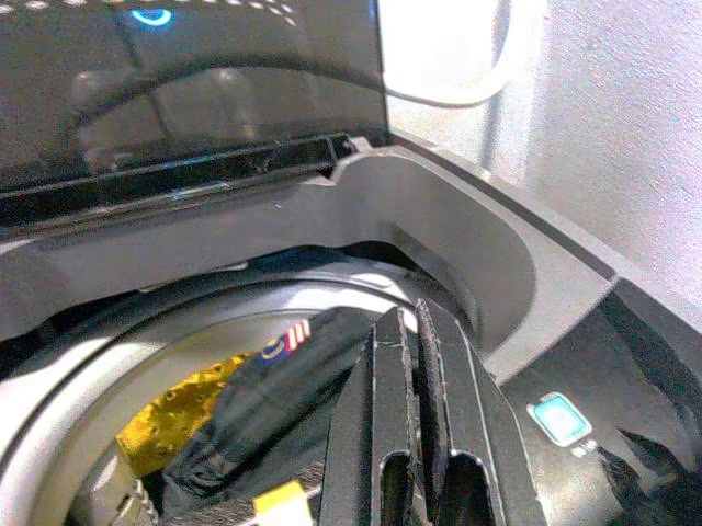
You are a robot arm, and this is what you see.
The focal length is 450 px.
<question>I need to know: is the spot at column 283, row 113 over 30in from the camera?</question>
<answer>No.</answer>
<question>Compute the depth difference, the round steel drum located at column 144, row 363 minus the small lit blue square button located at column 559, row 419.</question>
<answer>It's 10.6in deeper.</answer>
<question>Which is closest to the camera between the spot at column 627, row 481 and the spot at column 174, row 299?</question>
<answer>The spot at column 627, row 481 is closer to the camera.</answer>
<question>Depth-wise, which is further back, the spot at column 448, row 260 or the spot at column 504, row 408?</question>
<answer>It would be the spot at column 448, row 260.</answer>
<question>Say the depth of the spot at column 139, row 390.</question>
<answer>Somewhere near 17.2in.</answer>
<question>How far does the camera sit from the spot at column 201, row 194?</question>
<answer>The spot at column 201, row 194 sits about 15.8in away.</answer>
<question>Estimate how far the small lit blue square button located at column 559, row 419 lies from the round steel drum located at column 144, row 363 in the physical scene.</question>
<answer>roughly 15.3in</answer>
